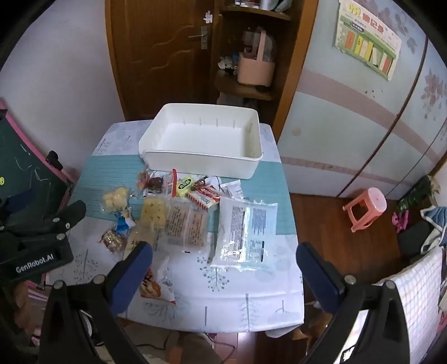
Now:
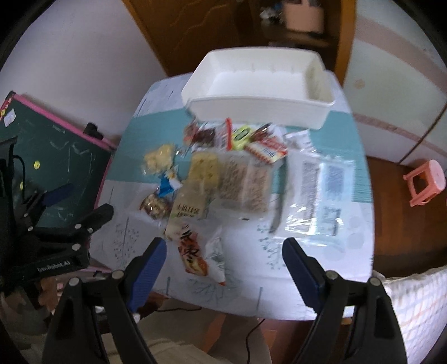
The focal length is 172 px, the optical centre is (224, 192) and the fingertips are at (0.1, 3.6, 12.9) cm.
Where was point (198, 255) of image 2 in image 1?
[151, 280]
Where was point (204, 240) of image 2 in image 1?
[156, 267]
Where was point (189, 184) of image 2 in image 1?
[141, 224]
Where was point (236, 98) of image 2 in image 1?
[182, 153]
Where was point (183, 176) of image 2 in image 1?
[136, 217]
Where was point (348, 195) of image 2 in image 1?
[272, 230]
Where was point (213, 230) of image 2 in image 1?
[162, 259]
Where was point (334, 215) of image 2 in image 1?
[259, 246]
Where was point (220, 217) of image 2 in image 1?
[167, 250]
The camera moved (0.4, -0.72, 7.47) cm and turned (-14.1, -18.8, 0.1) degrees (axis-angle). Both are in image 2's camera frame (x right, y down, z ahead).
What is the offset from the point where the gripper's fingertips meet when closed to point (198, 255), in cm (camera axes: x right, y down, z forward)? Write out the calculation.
In image 1: (151, 280)
Lens distortion: too large to triangulate
Depth by eye ~ 22.9 cm
Right of the camera ~ -3.7 cm
Down from the camera ~ 8.8 cm
Offset = (right, down, depth) - fingertips = (-3.7, 8.8, 22.9) - (0.1, 3.6, 12.9) = (-3.8, 5.2, 10.0) cm
Is that point where the fingertips would close? no
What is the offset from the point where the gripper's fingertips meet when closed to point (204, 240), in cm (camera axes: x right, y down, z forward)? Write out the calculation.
In image 1: (156, 267)
Lens distortion: too large to triangulate
Depth by eye ~ 22.6 cm
Right of the camera ~ -2.7 cm
Down from the camera ~ 6.5 cm
Offset = (right, down, depth) - fingertips = (-2.7, 6.5, 22.6) - (0.1, 3.6, 12.9) = (-2.8, 2.9, 9.7) cm
Is that point where the fingertips would close? no
